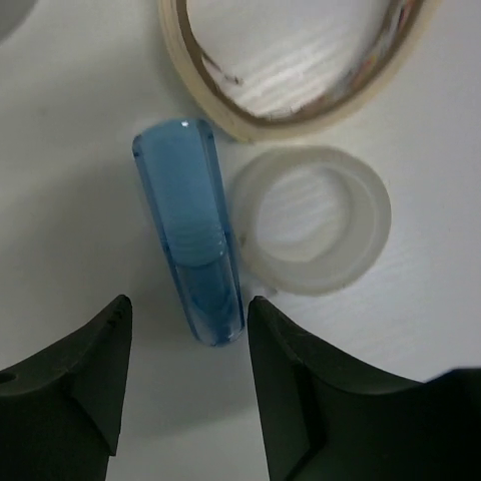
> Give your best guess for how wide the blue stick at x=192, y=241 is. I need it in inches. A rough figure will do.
~1 inch.
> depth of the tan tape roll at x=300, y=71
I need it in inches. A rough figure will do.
~5 inches.
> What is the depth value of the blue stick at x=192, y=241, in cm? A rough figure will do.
~14 centimeters.
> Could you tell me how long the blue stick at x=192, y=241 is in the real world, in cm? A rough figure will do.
~8 centimeters.
